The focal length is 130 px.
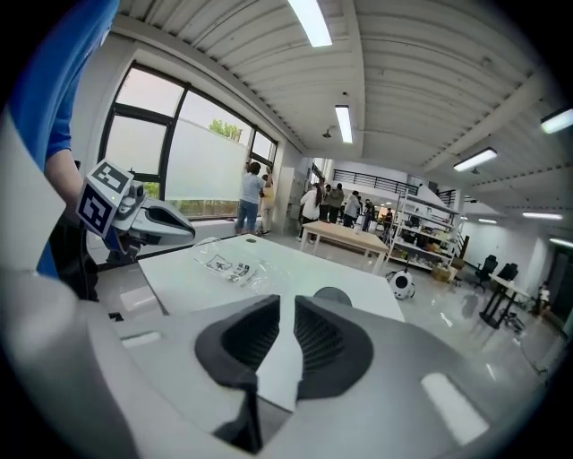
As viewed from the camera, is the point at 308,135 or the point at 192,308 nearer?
the point at 192,308

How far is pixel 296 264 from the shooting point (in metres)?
0.557

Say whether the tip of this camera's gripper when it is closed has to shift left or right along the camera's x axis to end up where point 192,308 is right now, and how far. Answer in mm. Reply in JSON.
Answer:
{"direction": "left", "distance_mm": 204}

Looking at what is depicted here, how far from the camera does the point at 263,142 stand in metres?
3.041

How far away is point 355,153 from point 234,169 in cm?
342.7

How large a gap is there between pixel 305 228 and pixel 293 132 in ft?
10.091

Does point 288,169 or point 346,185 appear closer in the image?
point 288,169

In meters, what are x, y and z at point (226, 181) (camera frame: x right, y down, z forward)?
(-1.240, -0.953, 2.519)

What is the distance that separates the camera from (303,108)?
2109 millimetres

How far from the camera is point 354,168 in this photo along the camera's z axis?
4500 mm

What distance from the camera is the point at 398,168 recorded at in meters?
3.031

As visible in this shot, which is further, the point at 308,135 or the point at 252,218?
the point at 308,135

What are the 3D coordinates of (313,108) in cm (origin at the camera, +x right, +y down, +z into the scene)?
(49.8, -231.0, 207.3)

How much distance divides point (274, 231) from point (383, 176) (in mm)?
4340

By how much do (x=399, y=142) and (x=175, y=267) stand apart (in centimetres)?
398.5

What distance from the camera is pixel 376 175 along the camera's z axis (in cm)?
420.2

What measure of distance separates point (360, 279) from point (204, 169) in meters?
2.631

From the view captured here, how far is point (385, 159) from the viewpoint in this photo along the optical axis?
3143 mm

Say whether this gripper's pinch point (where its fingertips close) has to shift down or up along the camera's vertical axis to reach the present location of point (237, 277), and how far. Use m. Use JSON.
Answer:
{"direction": "down", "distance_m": 0.097}

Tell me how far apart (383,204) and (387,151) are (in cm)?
204.3

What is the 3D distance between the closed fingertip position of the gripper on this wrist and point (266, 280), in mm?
326

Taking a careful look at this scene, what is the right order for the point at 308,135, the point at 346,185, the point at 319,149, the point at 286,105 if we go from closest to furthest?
the point at 286,105, the point at 308,135, the point at 319,149, the point at 346,185

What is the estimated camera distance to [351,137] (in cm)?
222.8

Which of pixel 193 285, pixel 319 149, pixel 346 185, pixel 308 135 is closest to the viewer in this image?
pixel 193 285

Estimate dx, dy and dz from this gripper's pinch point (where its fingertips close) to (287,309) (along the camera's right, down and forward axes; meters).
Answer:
(0.007, 0.149, 0.199)

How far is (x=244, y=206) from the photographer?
2.411 m

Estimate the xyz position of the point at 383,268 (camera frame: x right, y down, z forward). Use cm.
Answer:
(218.6, 91.6, 263.7)
